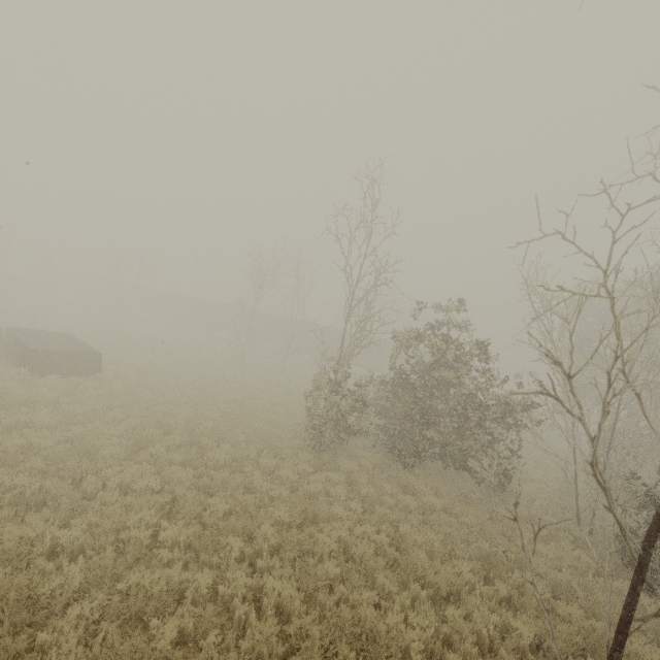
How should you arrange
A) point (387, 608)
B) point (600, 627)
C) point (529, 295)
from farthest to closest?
point (529, 295), point (600, 627), point (387, 608)

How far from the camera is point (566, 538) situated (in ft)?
33.4

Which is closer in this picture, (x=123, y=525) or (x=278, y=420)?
(x=123, y=525)

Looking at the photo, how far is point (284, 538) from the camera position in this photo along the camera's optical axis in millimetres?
7629

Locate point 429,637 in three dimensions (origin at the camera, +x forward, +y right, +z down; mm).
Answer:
(5613, 1693, 5236)

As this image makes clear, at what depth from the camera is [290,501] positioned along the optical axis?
928 centimetres

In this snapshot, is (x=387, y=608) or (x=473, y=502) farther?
(x=473, y=502)

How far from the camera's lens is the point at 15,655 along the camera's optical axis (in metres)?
4.25

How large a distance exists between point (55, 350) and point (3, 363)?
3.91m

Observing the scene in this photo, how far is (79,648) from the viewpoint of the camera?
409cm

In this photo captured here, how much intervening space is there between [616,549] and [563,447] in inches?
683

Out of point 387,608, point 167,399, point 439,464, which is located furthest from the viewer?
point 167,399

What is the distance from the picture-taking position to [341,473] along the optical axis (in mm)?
10938

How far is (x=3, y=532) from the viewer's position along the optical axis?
592 centimetres

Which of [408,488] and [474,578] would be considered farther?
[408,488]

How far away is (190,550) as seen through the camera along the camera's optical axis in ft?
22.1

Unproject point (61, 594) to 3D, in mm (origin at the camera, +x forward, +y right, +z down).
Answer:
(5121, -4169, 4105)

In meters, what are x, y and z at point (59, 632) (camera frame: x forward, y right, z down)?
(4.75, -3.90, 4.36)

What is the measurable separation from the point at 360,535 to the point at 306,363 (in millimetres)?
32703

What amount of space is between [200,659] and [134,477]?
535 cm

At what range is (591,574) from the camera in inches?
353

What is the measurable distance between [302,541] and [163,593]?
2.77 m
